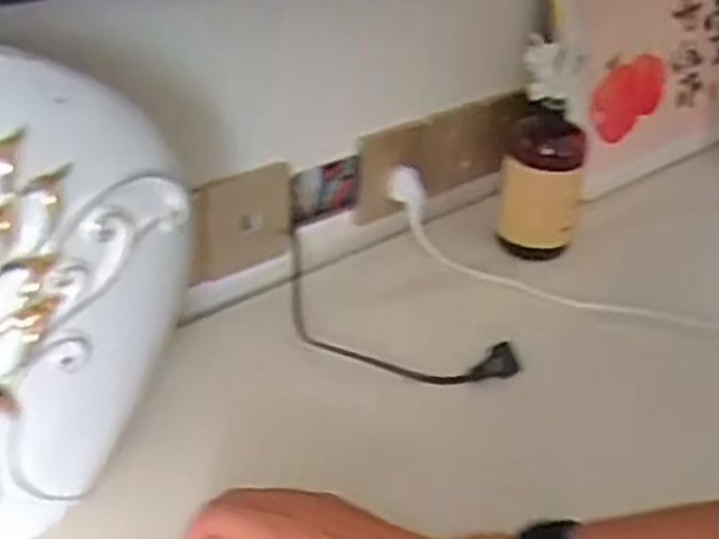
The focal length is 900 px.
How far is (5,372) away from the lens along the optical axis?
48.0cm

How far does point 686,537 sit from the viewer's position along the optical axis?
1.378 ft

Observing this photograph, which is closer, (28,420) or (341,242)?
(28,420)

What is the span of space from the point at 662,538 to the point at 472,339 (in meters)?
0.439

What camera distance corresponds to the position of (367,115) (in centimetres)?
102.7

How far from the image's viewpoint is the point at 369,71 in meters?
0.898

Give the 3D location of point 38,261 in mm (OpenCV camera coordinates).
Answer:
(-164, -4, 467)

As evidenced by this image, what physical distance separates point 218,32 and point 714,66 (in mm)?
733

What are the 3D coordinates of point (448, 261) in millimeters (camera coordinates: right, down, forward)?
(85, -7, 854)

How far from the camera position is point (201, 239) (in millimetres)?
750

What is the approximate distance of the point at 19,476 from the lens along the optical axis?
0.519m

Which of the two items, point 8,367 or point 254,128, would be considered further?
point 254,128

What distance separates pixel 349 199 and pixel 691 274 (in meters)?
0.555

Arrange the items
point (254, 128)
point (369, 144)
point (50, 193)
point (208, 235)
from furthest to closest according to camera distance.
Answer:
1. point (254, 128)
2. point (369, 144)
3. point (208, 235)
4. point (50, 193)

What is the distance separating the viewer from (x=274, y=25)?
80.5 centimetres

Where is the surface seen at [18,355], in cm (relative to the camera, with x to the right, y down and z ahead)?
(-17.9, 4.5, 47.8)

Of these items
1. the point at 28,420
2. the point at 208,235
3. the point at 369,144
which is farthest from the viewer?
the point at 369,144

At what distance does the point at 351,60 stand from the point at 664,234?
0.450m

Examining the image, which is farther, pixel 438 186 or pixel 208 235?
pixel 438 186

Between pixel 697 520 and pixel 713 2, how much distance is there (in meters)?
0.890

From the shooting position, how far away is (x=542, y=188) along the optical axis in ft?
2.744

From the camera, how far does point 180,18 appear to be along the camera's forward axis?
0.686m

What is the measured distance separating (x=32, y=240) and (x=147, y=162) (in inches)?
3.70
